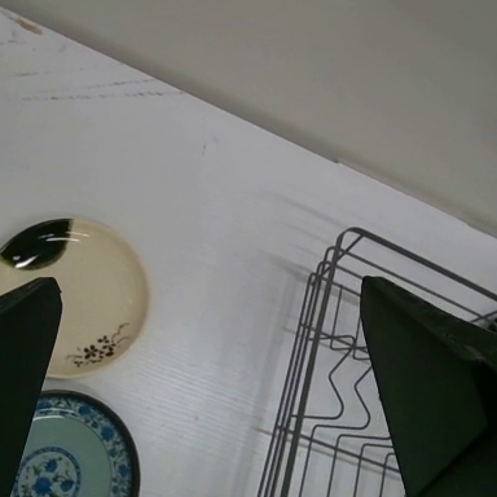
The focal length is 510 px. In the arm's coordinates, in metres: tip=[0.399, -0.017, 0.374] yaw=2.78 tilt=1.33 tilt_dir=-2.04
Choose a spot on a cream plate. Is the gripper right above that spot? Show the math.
Cream plate: at (97, 269)
Where the gripper would land: (72, 403)
Gap right in the image ≈ 0.010 m
Gap up in the image ≈ 0.126 m
Image right, in the arm's axes = (cos(yaw), sin(yaw)) = (cos(2.78), sin(2.78)) = (-0.935, 0.354)
Image up, in the arm's axes = (-sin(yaw), cos(yaw)) = (-0.354, -0.935)
Move = gap right × image right + gap up × image up = 0.010 × (-0.935, 0.354) + 0.126 × (-0.354, -0.935) = (-0.054, -0.114) m
Target = tip + move = (0.399, -0.017) + (-0.054, -0.114) = (0.345, -0.131) m
Length of the move = √((-0.054)² + (-0.114)²) = 0.126 m
Lined up (within 0.02 m)? 0.126 ≥ 0.02, so no
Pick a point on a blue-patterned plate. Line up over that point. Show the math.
Blue-patterned plate: at (77, 480)
Where the gripper would land: (72, 403)
Gap right in the image ≈ 0.011 m
Gap up in the image ≈ -0.062 m
Image right, in the arm's axes = (cos(yaw), sin(yaw)) = (cos(2.78), sin(2.78)) = (-0.935, 0.354)
Image up, in the arm's axes = (-sin(yaw), cos(yaw)) = (-0.354, -0.935)
Move = gap right × image right + gap up × image up = 0.011 × (-0.935, 0.354) + (-0.062) × (-0.354, -0.935) = (0.012, 0.062) m
Target = tip + move = (0.399, -0.017) + (0.012, 0.062) = (0.411, 0.045) m
Length of the move = √(0.012² + 0.062²) = 0.063 m
Lined up before moving (within 0.02 m)? 0.063 ≥ 0.02, so no
